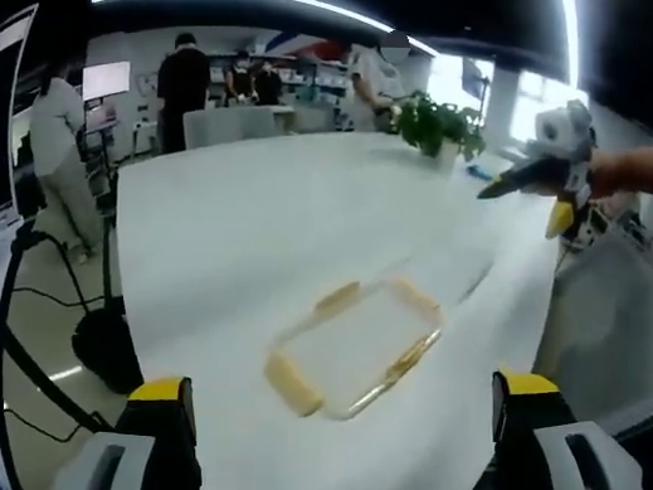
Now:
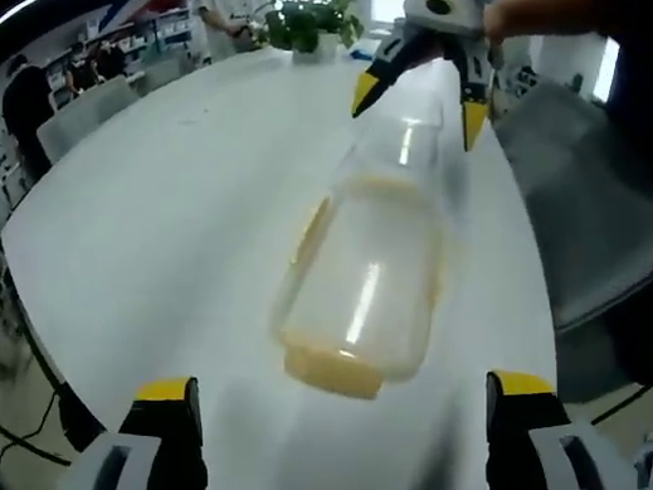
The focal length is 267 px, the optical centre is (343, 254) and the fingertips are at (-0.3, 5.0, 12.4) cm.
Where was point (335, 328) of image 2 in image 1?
[310, 365]
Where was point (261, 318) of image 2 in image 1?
[269, 336]
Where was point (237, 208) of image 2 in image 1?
[301, 260]
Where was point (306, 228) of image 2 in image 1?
[329, 294]
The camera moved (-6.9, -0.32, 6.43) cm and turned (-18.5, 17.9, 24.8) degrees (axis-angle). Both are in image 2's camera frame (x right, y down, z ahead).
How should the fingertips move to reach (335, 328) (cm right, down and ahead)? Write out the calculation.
Match in image 1: (310, 365)
Lens distortion: small
Without the rotation = (310, 365) rotated by (18.5, -17.9, -24.8) degrees = (260, 300)
Parallax in x = 260 - 335 = -75 px
Pixels from centre = 260 - 343 = -83 px
Depth = (focal length × move right - pixels from centre × move ahead) / parallax = (267 × (-6.9) - (-83) × 6.43) / (-75) = (-1842.3 - (-533.69)) / (-75) = -1308.61 / (-75) = 17.4 cm
Right of the camera ≈ -0.6 cm
Down from the camera ≈ 5.0 cm
Offset = (right, down, depth) - fingertips = (-0.6, 5.0, 17.4) - (-0.3, 5.0, 12.4) = (-0.3, 0.0, 5.0) cm
Between the fingers? no
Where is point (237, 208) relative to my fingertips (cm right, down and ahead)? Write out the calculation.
Match in image 1: (301, 260)
Lens distortion: too large to triangulate
Estimated depth ≈ 26.1 cm
Right of the camera ≈ -11.2 cm
Down from the camera ≈ -4.8 cm
Offset = (right, down, depth) - fingertips = (-11.2, -4.8, 26.1) - (-0.3, 5.0, 12.4) = (-10.9, -9.8, 13.7) cm
Between the fingers? no
